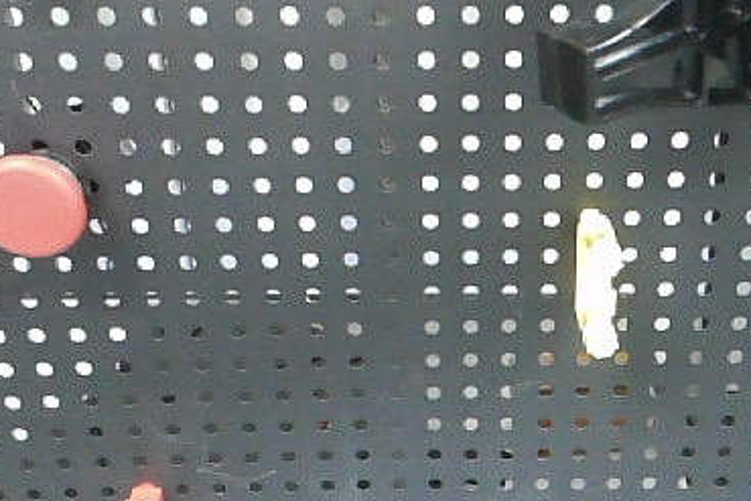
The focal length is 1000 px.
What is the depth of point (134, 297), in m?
0.396
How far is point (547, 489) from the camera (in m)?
0.443
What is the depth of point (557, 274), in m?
0.398
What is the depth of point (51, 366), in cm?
41.1
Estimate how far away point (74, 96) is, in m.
0.364
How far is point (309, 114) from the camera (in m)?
0.366
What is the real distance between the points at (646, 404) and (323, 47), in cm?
19.7
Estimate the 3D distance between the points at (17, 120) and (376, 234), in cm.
13.7
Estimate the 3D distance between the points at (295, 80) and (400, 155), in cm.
4.7
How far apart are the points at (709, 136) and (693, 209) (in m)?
0.029
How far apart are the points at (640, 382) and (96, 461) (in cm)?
23.7
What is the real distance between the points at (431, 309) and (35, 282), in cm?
15.7
